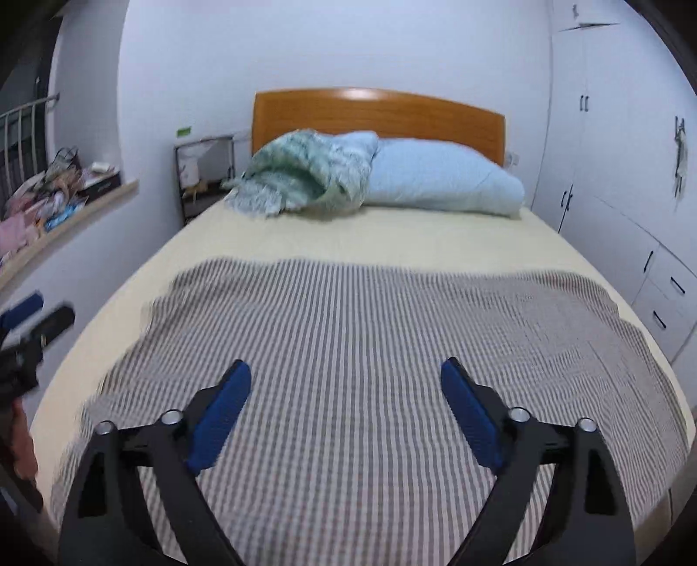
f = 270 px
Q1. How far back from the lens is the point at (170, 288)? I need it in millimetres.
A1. Approx. 502 mm.

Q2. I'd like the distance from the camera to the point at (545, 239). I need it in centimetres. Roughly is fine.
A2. Approx. 94 cm.

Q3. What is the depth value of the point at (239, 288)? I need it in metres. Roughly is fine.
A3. Approx. 0.56 m.

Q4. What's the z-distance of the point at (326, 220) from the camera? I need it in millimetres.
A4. Approx. 938 mm.

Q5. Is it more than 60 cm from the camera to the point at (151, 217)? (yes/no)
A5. Yes.

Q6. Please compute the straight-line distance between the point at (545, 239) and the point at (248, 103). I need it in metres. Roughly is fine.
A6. Approx. 1.89 m.

